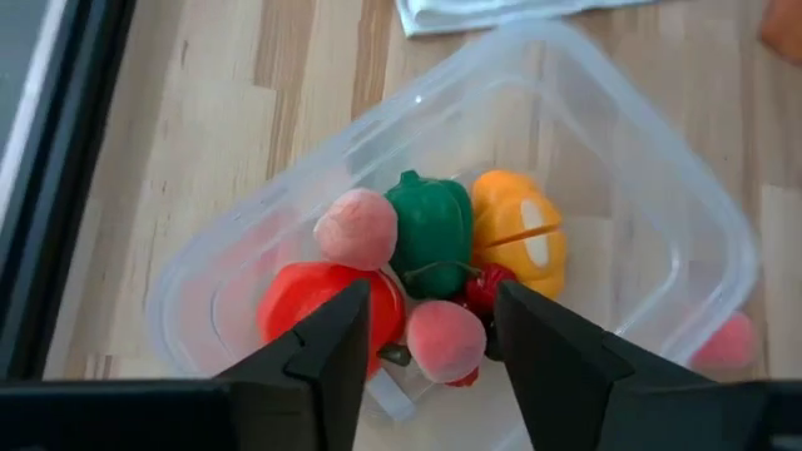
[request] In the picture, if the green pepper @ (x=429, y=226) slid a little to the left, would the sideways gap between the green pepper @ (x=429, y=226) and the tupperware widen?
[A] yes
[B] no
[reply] A
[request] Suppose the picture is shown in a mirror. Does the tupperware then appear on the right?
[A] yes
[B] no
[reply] B
